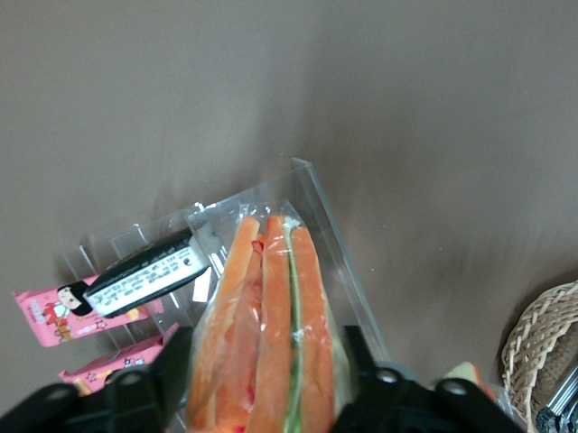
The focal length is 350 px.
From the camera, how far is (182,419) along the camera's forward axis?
33.5 cm

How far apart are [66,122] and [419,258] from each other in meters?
0.38

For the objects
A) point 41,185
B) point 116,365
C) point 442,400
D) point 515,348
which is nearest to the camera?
point 442,400

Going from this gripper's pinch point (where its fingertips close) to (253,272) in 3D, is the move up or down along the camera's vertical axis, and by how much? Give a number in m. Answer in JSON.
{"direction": "up", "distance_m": 0.028}

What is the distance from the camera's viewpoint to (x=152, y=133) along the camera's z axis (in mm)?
337

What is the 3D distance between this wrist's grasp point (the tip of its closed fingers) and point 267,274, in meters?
0.03

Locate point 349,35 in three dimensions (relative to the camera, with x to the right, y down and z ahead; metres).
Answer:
(0.053, -0.170, 0.324)

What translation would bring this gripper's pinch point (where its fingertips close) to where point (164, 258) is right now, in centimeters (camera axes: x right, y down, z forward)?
(-6.9, -2.8, 5.8)

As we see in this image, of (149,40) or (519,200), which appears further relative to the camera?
(519,200)

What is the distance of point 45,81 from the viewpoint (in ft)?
1.06

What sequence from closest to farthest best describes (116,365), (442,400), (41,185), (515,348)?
1. (442,400)
2. (116,365)
3. (41,185)
4. (515,348)

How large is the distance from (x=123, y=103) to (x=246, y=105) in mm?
117

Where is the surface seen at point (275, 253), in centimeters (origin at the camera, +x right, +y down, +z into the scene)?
(-0.8, 1.8, 17.0)

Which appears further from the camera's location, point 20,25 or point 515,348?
point 515,348

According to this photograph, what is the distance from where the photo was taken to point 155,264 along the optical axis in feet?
0.70

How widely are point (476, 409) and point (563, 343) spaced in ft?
1.18

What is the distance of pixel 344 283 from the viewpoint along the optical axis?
1.219ft

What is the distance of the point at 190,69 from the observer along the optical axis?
326mm

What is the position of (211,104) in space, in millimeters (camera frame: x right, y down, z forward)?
(-78, -108, 333)

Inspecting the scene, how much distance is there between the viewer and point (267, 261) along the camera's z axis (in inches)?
6.54

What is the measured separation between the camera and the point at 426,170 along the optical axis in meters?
0.35

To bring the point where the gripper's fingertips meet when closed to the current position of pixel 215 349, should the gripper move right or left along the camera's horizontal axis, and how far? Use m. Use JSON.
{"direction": "left", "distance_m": 0.019}

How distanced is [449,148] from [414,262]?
0.12 m

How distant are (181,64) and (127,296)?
8.74 inches

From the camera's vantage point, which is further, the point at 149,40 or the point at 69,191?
the point at 69,191

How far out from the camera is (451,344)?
1.282ft

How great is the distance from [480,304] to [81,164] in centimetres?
44.3
